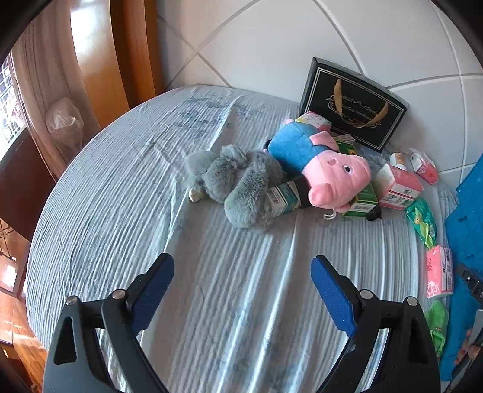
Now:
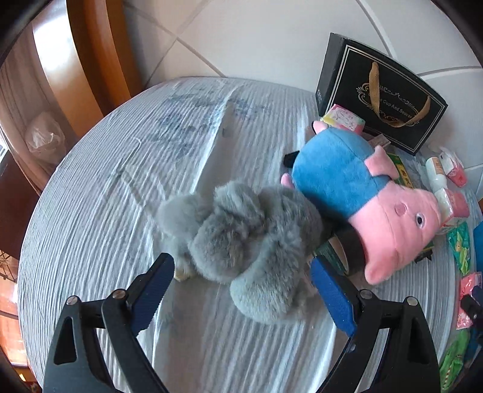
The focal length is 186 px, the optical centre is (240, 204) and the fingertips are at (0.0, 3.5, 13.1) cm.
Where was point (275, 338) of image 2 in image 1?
[252, 244]
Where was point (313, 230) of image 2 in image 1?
[275, 172]
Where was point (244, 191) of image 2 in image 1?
[237, 148]
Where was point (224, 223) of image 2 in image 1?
[225, 160]
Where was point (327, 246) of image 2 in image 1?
[286, 185]
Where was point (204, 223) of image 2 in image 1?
[214, 161]
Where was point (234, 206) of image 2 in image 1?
[231, 154]
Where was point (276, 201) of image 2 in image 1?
[254, 154]
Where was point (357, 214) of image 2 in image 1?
[305, 167]
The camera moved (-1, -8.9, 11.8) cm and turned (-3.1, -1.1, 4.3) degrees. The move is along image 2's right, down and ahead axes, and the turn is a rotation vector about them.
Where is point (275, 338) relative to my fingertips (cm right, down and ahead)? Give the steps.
Same point in image 1: (252, 244)
Lens distortion: too large to triangulate
Depth: about 14.5 cm
Right of the camera: about 3.4 cm
Down from the camera: about 13.1 cm
Offset = (right, down, depth) - fingertips = (3.4, 13.1, 14.5) - (0.0, 3.5, 13.1) = (3.4, 9.6, 1.4) cm
Between the fingers? no
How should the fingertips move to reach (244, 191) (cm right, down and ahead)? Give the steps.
Same point in image 1: (237, 148)
Lens distortion: small
Corrected for the turn = (237, 148) rotated by (3.1, 1.1, -4.3) degrees = (236, 137)
Disparity in y = 137 - 191 = -54 px
Pixels from centre = 137 - 204 = -67 px
Depth = (focal length * move down - pixels from centre * move ahead) / disparity = (186 * (-8.9) - (-67) * 11.8) / (-54) = (-1655.4 - (-790.6)) / (-54) = -864.8 / (-54) = 16.0 cm
Right of the camera = (x - centre x) * depth / focal length = (244 - 240) * 16.0 / 186 = 0.3 cm
Down from the camera = (y - centre y) * depth / focal length = (191 - 204) * 16.0 / 186 = -1.1 cm
Offset = (right, down, depth) - fingertips = (0.3, -1.1, 16.0) - (0.0, 3.5, 13.1) = (0.3, -4.6, 2.9) cm
Between the fingers? no
